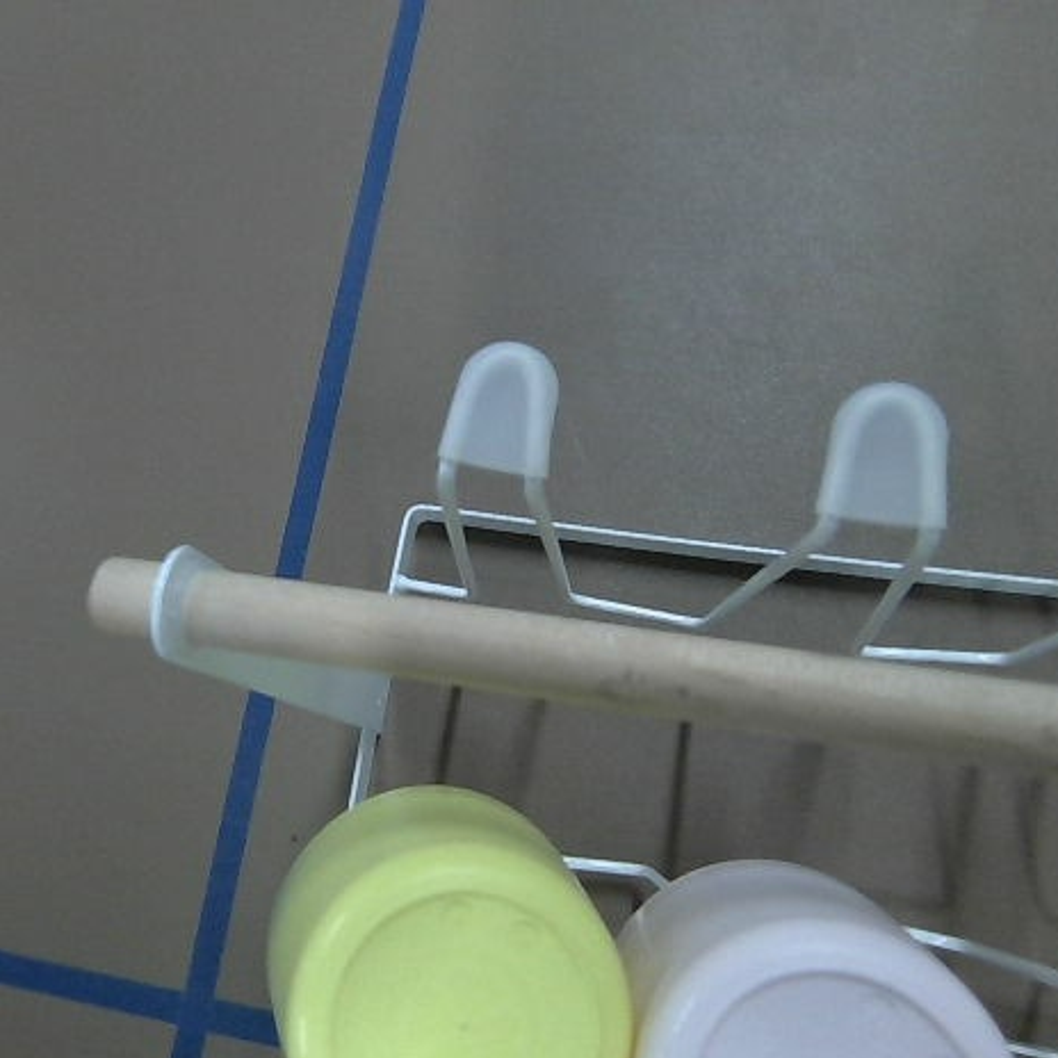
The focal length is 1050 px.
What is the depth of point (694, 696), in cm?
16.1
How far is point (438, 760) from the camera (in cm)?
33.7
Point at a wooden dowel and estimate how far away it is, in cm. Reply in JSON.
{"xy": [824, 696], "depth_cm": 15.7}
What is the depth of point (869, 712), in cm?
15.6
